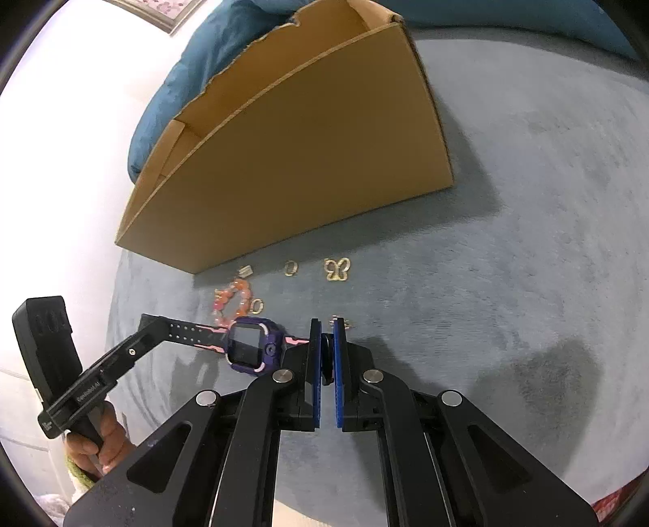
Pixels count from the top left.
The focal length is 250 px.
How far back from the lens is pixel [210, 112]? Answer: 11 in
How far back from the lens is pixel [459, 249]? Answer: 5 in
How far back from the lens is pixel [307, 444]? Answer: 6 in
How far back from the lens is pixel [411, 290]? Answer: 6 in
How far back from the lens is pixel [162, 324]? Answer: 6 in
